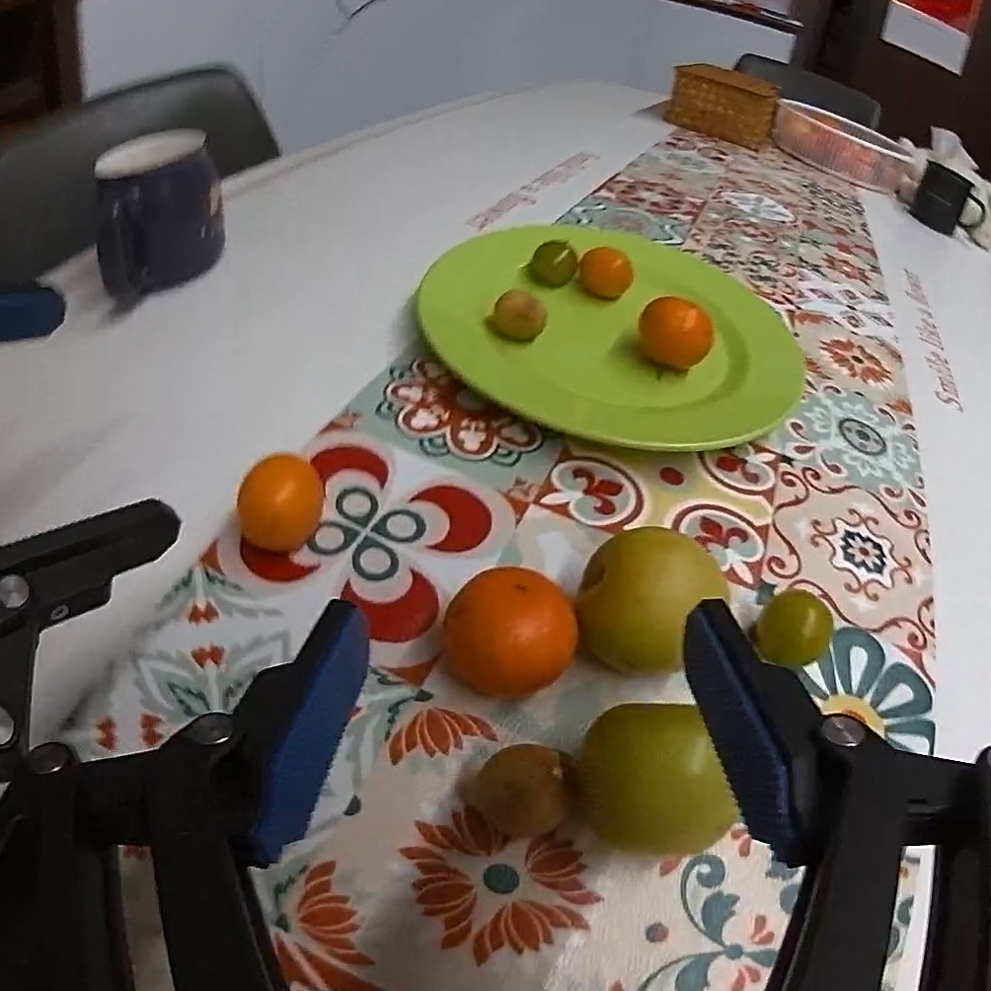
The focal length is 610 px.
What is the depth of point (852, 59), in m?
1.699
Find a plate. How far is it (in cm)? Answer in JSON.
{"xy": [585, 382], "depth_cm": 30.4}
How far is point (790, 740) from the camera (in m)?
0.073
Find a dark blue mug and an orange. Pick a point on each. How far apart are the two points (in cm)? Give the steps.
Dark blue mug: at (158, 186), depth ≈ 28.8 cm
Orange: at (508, 622), depth ≈ 17.0 cm
Difference across the image ≈ 29.4 cm
Depth difference = 28.8 - 17.0 = 11.8 cm
Total distance = √(difference across the image² + depth difference²) = √(29.4² + 11.8²) = 31.7 cm
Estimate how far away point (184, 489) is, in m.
0.227
